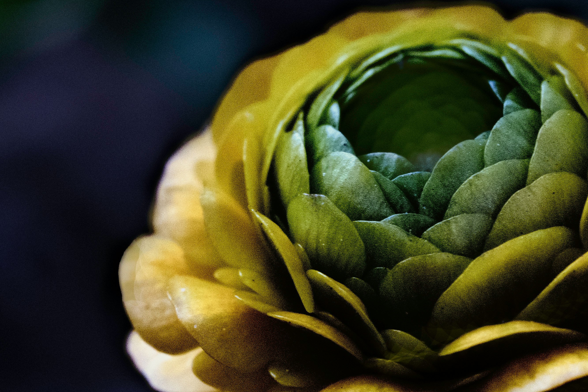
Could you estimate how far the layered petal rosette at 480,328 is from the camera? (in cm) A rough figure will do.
13
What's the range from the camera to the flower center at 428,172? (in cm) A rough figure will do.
14
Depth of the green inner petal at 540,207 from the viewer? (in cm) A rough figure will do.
13
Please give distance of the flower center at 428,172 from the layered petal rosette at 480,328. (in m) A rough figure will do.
0.02
